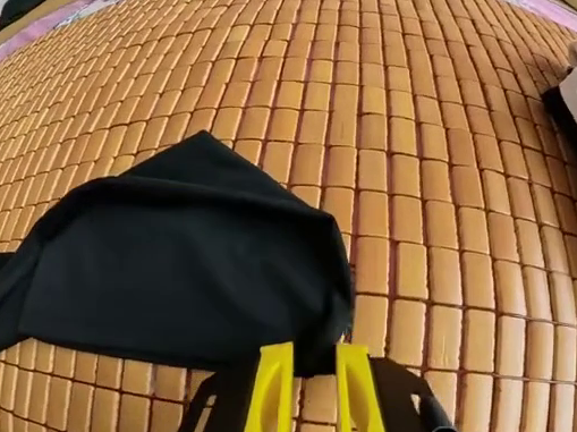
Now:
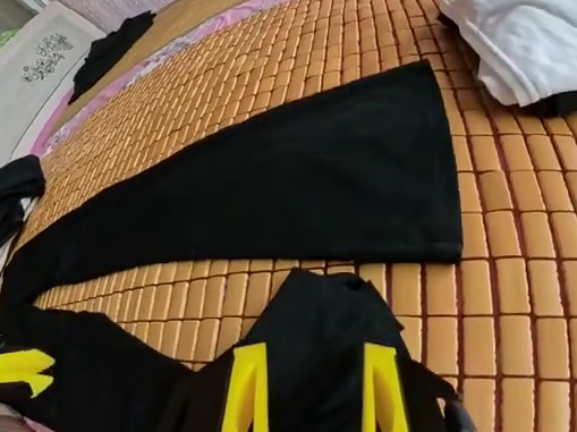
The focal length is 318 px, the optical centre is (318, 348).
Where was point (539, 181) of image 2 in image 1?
out of view
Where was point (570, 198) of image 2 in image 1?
out of view
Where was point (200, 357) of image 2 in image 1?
out of view
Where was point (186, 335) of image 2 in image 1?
out of view
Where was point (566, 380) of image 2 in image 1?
out of view
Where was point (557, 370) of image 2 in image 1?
out of view
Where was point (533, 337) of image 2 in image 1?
out of view
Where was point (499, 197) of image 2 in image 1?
out of view
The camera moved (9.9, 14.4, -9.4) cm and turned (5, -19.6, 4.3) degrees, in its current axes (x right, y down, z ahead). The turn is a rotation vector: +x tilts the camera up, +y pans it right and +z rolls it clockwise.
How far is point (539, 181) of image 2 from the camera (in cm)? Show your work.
Match in image 1: out of view, so can't triangulate
Depth ≈ 16.9 cm
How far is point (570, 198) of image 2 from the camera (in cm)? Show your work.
Match in image 1: out of view, so can't triangulate
Depth ≈ 15.8 cm
